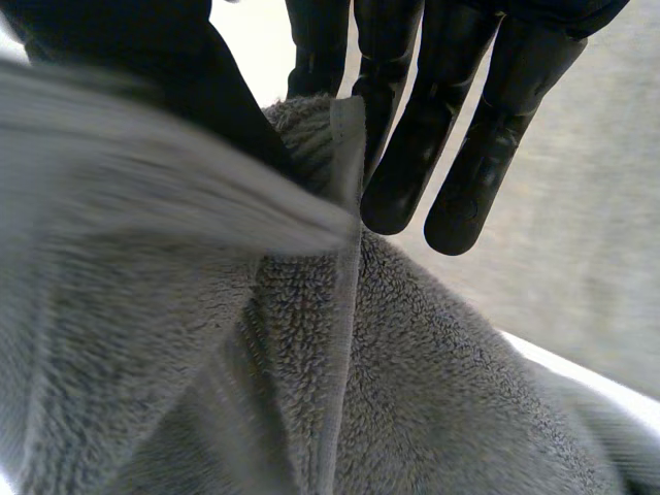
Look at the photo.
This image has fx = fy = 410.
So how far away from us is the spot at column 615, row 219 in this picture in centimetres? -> 53.1
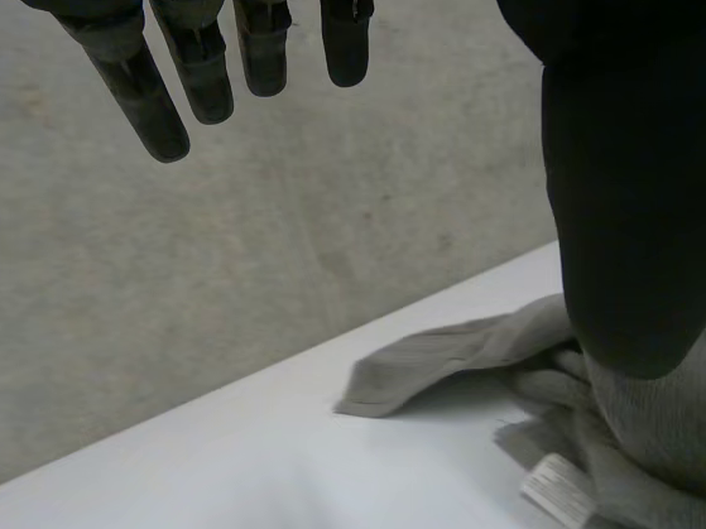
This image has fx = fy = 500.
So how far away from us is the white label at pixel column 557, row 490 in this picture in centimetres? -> 30.6
